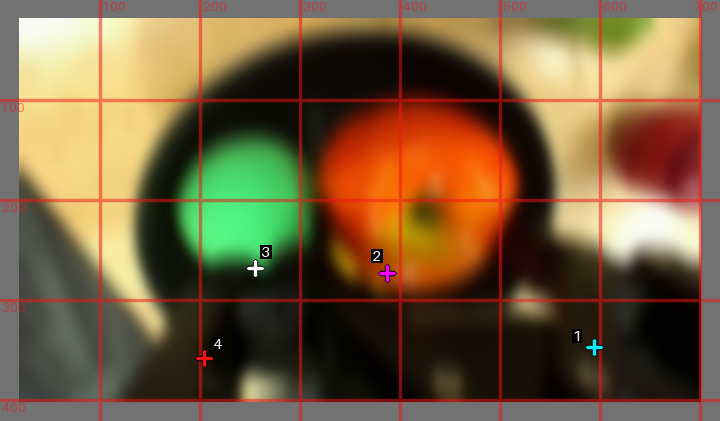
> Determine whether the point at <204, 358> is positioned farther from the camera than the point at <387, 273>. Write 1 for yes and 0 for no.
0
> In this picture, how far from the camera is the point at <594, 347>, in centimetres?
7.4 cm
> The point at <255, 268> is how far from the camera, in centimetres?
11.5 cm
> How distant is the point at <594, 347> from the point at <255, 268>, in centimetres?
8.6 cm
